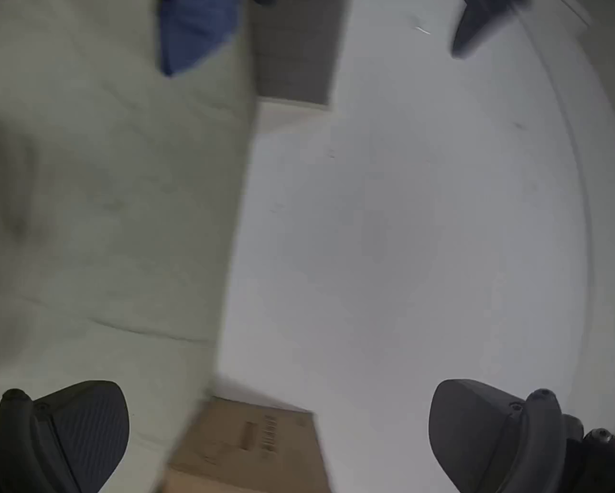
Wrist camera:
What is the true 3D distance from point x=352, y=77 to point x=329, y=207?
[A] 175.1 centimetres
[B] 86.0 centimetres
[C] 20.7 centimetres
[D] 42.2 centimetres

[B] 86.0 centimetres

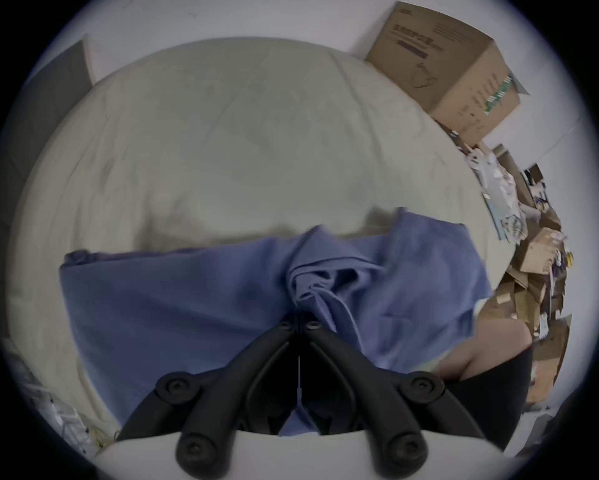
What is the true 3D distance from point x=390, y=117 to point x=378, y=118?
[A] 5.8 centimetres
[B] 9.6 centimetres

[A] 5.8 centimetres

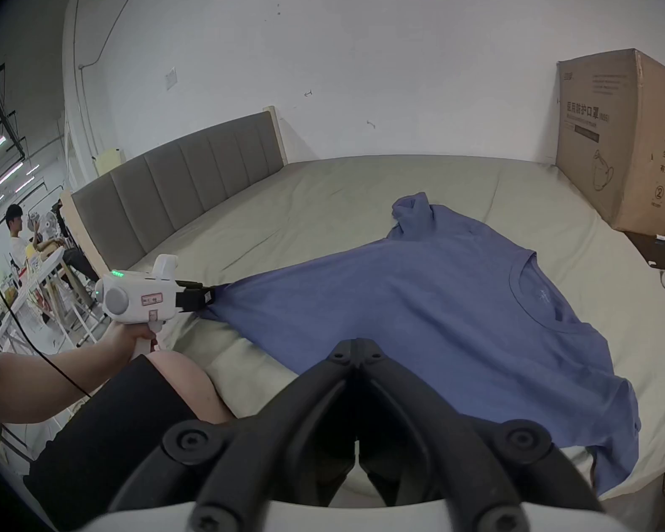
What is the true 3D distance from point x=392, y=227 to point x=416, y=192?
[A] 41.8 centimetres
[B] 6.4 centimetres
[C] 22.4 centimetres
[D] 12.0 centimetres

[C] 22.4 centimetres

